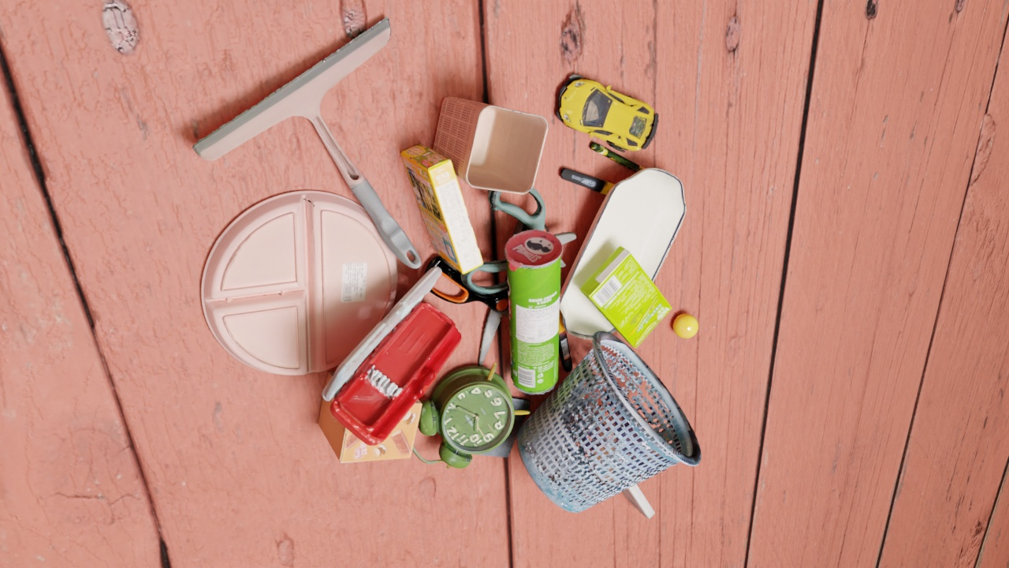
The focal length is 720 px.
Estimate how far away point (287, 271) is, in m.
0.824
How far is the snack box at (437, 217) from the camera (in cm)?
85.1
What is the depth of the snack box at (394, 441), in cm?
90.2
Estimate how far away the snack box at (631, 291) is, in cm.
104.3
